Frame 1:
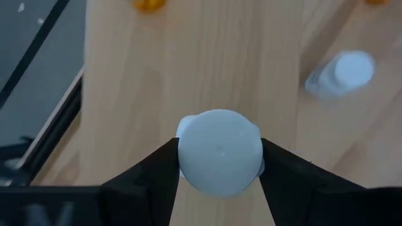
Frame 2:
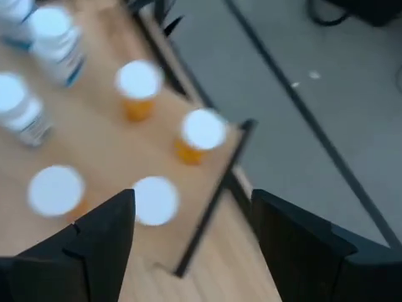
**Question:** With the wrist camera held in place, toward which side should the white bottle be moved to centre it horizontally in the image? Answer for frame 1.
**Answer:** left

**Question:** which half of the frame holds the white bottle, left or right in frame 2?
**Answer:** left

